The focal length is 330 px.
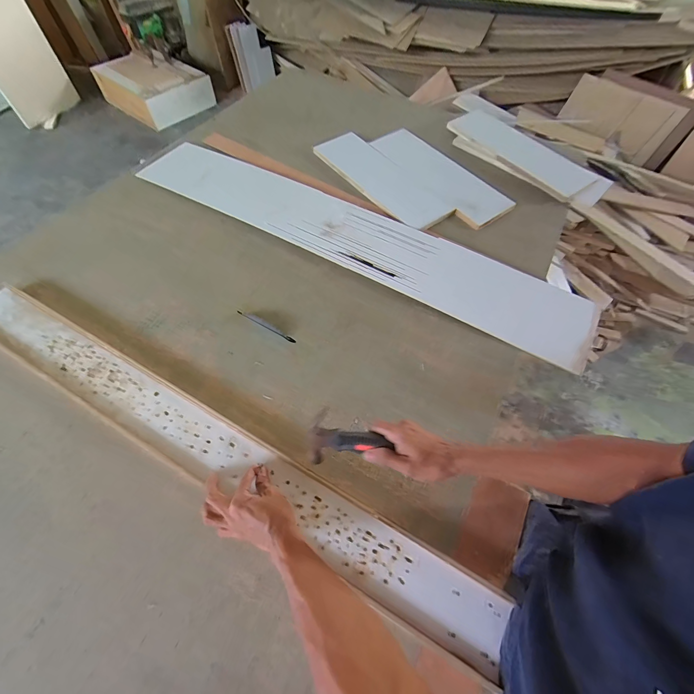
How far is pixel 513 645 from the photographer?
1.302 ft

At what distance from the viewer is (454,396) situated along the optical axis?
649 millimetres

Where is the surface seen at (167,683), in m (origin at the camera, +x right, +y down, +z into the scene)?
(-0.241, 0.453, 0.438)

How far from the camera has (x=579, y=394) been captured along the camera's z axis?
4.751ft

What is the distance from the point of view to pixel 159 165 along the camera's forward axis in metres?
0.97

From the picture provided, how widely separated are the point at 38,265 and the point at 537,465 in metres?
1.11

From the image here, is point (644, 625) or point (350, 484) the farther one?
point (350, 484)

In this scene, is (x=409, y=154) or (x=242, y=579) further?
(x=409, y=154)

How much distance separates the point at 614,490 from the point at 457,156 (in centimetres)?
106.1

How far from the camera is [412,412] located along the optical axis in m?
0.64

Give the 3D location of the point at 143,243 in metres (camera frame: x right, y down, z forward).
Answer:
(-0.512, -0.261, 0.820)

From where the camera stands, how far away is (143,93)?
2119mm

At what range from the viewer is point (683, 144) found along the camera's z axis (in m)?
1.49

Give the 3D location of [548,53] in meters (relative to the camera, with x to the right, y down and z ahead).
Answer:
(1.102, -1.602, 1.777)

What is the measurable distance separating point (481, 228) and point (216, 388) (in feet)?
2.58

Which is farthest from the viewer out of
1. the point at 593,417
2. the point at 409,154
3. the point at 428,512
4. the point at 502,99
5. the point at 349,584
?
the point at 502,99

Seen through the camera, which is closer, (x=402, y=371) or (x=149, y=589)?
(x=149, y=589)

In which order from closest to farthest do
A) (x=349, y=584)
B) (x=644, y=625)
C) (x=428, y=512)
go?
(x=644, y=625), (x=349, y=584), (x=428, y=512)

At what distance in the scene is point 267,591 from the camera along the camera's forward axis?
48.8cm

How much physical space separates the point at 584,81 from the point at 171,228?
6.938 ft

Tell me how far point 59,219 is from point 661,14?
102.05 inches

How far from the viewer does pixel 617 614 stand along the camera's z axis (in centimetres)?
25.8

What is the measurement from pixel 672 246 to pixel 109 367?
229.2 cm
